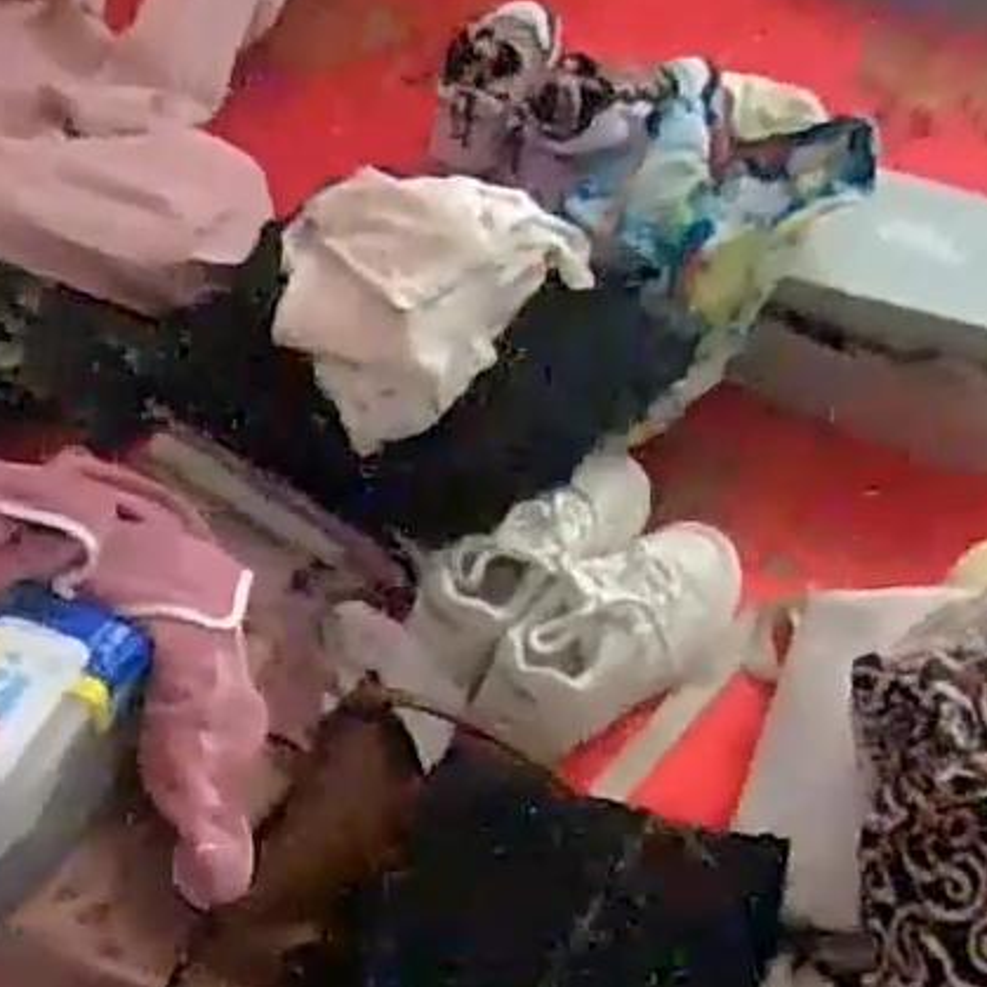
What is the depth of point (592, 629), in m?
1.011
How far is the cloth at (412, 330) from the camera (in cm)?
102.1
